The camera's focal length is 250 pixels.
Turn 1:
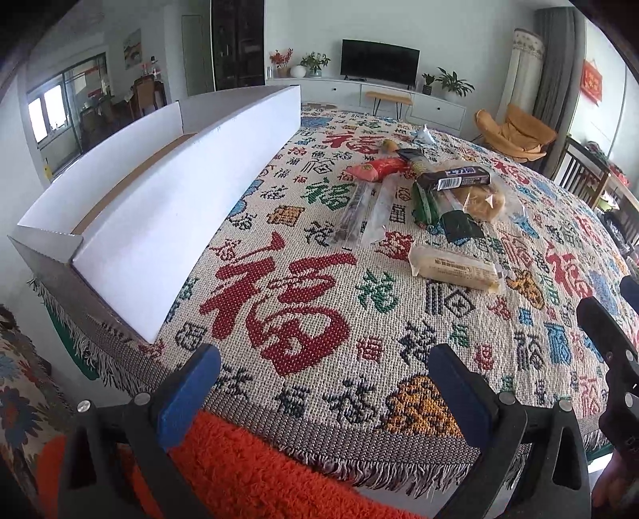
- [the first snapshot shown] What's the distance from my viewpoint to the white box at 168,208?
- 15.3 centimeters
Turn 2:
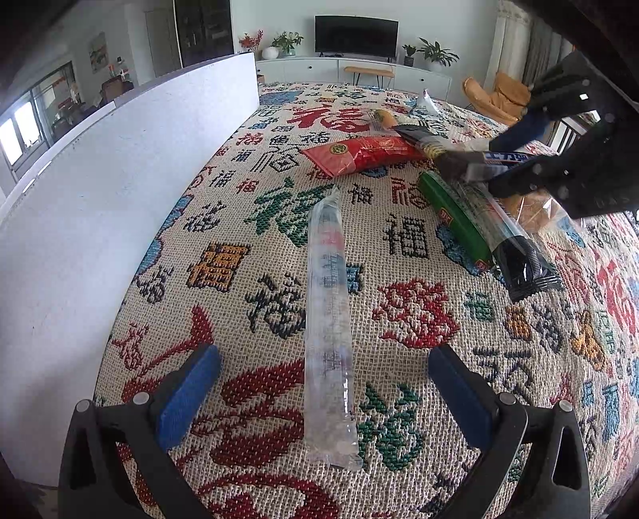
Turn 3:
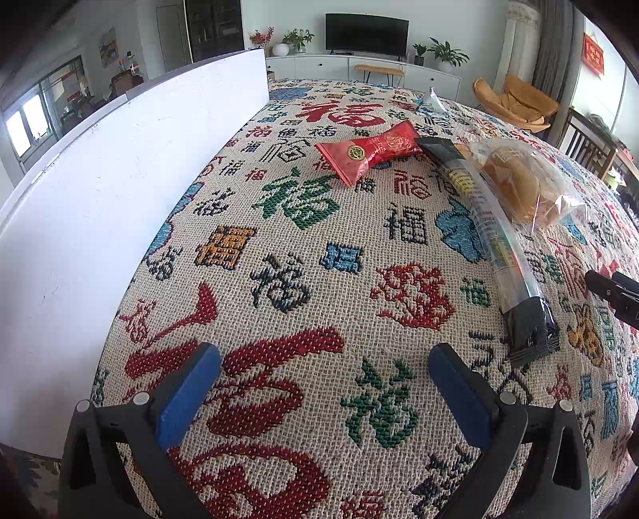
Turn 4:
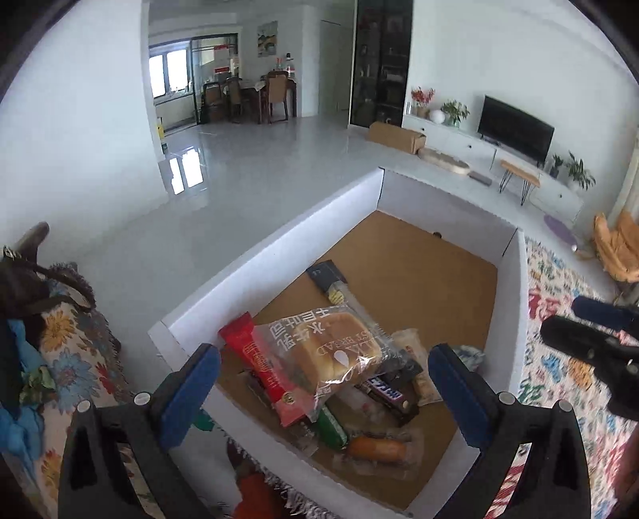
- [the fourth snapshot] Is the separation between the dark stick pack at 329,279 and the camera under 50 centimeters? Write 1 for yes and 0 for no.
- 1
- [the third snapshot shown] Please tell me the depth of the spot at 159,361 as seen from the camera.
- 10.5 centimeters
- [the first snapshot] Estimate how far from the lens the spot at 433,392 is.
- 14.5 centimeters
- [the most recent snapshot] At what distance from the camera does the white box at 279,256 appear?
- 30.3 centimeters
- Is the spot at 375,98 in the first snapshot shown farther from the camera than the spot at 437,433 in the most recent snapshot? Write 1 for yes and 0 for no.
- 1
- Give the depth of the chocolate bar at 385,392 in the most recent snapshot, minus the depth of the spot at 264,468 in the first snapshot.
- 12.2 centimeters
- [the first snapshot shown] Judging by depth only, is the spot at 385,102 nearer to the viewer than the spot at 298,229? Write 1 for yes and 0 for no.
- 0
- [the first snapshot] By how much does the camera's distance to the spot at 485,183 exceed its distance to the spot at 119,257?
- 12.8 centimeters
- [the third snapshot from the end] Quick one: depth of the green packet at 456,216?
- 14.4 centimeters
